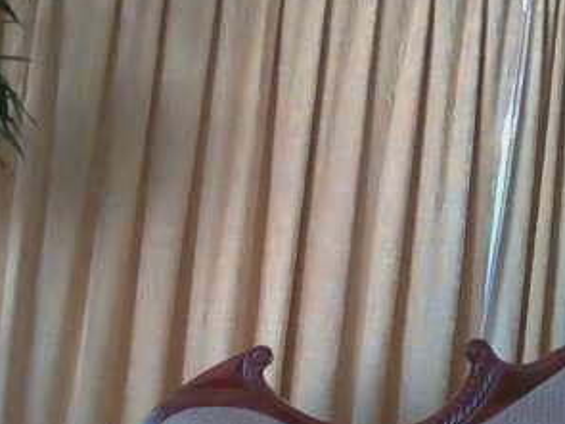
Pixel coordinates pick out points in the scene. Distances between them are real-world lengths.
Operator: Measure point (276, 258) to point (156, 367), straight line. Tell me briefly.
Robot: approx 1.7 feet
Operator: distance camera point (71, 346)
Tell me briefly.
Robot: Roughly 8.0 feet.
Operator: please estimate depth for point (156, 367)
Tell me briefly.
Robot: Roughly 7.9 feet.
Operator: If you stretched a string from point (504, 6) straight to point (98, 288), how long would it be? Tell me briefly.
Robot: They're about 5.3 feet apart.
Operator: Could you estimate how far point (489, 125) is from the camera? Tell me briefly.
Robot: It's about 8.1 feet away.
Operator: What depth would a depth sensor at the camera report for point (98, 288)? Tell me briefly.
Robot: That's 8.0 feet.
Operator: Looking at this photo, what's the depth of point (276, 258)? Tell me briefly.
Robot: The depth is 8.0 feet.
